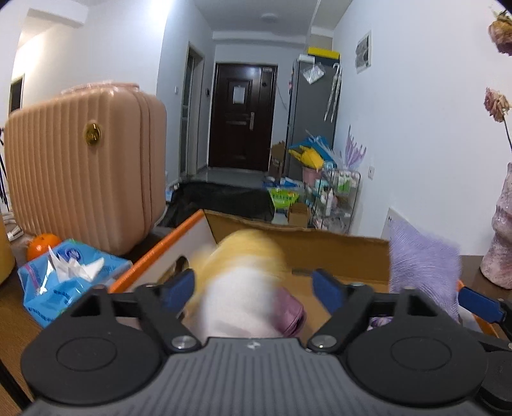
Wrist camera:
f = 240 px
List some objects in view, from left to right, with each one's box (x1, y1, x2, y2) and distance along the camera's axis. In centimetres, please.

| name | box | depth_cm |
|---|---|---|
| pink suitcase | [5, 83, 166, 255] | 23.7 |
| cardboard box | [109, 211, 390, 343] | 30.1 |
| black bag | [159, 181, 275, 228] | 112.2 |
| brown door | [208, 64, 277, 171] | 413.1 |
| gray refrigerator | [284, 61, 337, 180] | 251.7 |
| cardboard box | [287, 203, 310, 228] | 197.0 |

